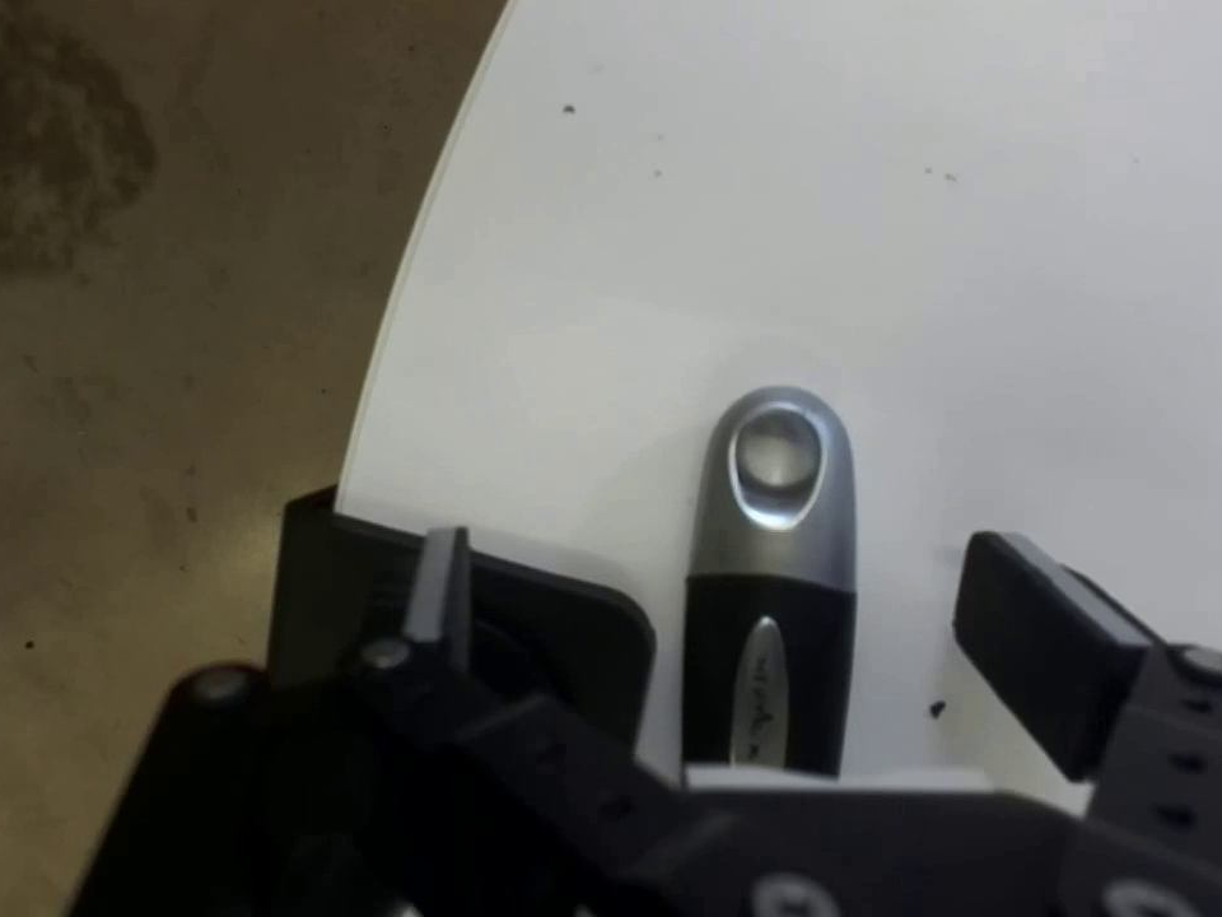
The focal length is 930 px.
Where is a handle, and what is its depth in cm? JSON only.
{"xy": [770, 599], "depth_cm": 15.9}
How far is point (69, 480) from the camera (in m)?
1.153
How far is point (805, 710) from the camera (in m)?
0.159
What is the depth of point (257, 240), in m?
1.041
